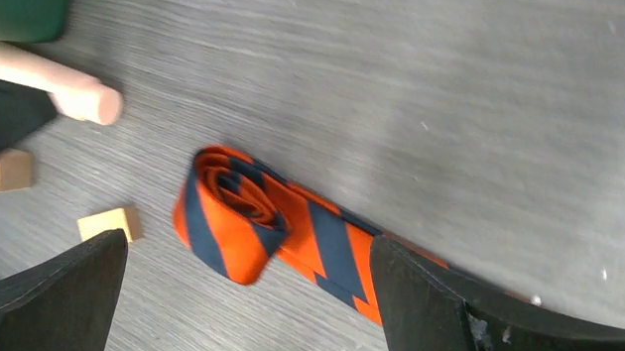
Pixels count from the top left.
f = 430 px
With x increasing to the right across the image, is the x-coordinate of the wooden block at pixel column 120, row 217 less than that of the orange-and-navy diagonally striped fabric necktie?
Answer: Yes.
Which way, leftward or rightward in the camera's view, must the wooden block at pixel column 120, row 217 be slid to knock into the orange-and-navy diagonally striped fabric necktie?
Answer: Rightward.
